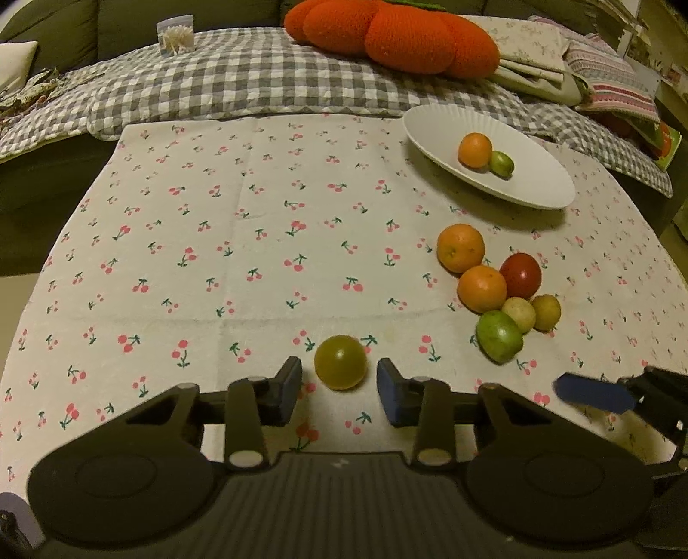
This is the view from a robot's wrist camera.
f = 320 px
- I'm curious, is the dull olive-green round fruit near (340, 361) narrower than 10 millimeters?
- No.
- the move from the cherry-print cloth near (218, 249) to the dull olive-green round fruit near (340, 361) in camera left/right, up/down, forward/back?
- Right 89 millimeters, then down 66 millimeters, then back 63 millimeters.
